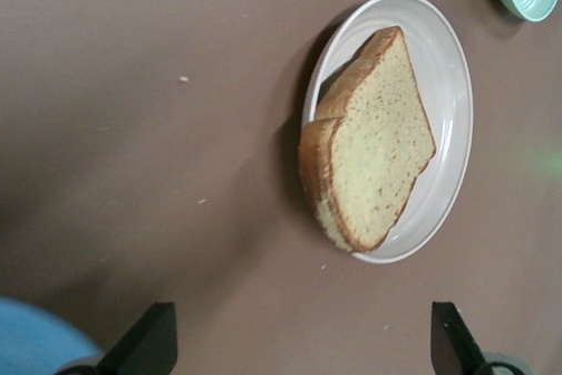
Between saying the blue plate at column 22, row 344 is on the photo's right and saying it is on the photo's left, which is accurate, the second or the first?
Answer: The second.
Would tapping the blue plate at column 22, row 344 from the right move it closer to the middle of the image?
Answer: No.
